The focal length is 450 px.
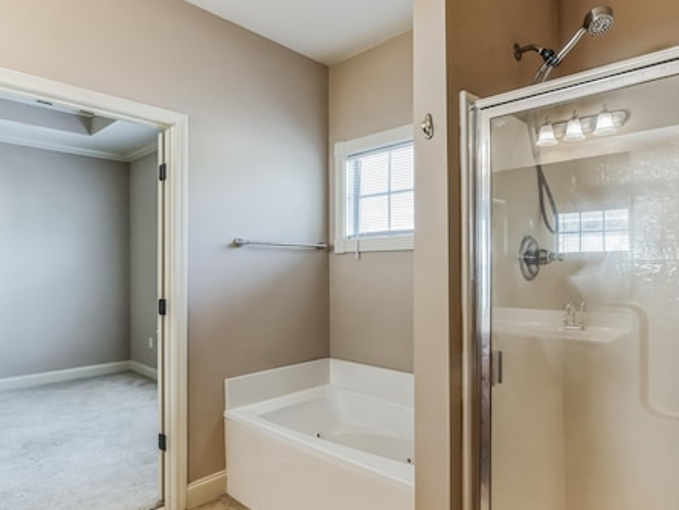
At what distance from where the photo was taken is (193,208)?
8.26 ft

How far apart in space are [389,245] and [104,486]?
2.16m

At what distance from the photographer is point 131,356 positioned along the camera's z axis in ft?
18.5

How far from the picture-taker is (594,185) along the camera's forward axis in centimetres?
184

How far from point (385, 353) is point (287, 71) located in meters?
1.91

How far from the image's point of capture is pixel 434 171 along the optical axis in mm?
1519

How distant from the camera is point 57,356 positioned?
517 cm

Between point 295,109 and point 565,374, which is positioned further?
point 295,109

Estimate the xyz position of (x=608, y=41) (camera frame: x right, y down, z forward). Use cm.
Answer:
(120, -95, 192)

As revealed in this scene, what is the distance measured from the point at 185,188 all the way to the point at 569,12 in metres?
2.10

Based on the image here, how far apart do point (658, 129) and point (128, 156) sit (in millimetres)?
5427

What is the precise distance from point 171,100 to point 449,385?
6.60 feet

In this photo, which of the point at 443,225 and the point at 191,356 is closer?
the point at 443,225

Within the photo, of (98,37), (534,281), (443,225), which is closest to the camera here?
(443,225)

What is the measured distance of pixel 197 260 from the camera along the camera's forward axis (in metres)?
2.53

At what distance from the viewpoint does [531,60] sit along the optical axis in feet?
6.15

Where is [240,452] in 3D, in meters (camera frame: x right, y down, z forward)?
(-0.53, 1.07, 2.51)

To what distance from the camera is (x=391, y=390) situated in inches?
109

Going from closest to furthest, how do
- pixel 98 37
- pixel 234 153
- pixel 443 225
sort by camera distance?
pixel 443 225 → pixel 98 37 → pixel 234 153

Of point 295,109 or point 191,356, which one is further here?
point 295,109

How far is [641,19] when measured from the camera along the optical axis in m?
1.83

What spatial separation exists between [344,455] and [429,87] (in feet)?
4.94

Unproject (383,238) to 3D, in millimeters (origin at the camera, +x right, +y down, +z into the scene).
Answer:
(285, -100, 2808)
